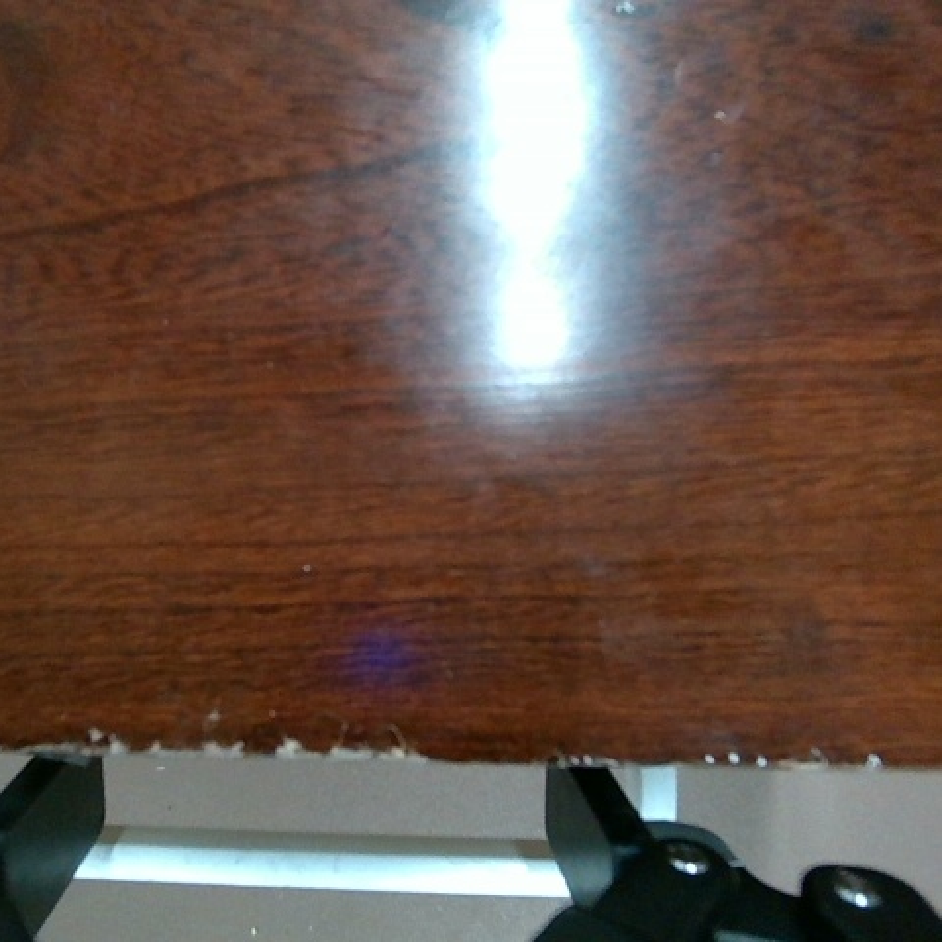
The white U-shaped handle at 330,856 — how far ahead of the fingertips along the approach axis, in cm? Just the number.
2.2

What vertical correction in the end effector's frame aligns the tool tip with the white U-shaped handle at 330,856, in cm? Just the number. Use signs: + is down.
3.4

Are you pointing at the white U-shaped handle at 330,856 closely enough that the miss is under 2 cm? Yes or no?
no

